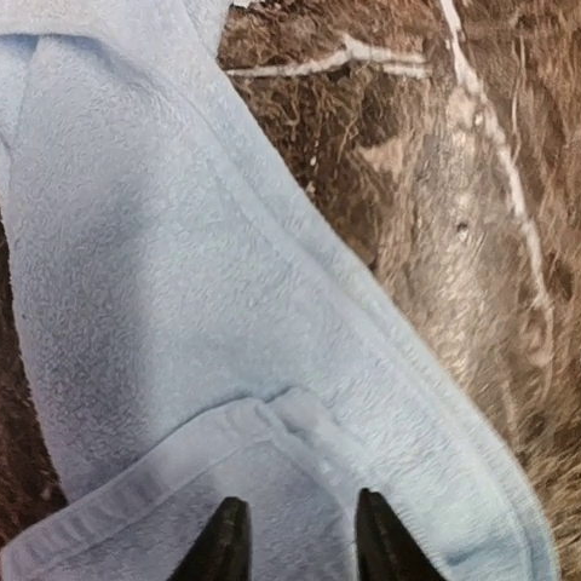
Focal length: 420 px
(1) How far is the pale blue towel at (216, 354) from where the picture was taken? I need it in m. Answer in JSON.
Solution: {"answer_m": 0.124}
(2) What's the sideways correction so the jaws line up with the pale blue towel at (216, 354)? I need it in m. Answer in JSON. Count right as positive.
Solution: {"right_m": -0.026}
(3) Compute the up-down displacement of the pale blue towel at (216, 354) from the gripper's pointing axis in the end effector's frame. I need it in m. Answer in JSON. Count down as positive.
Solution: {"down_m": -0.019}
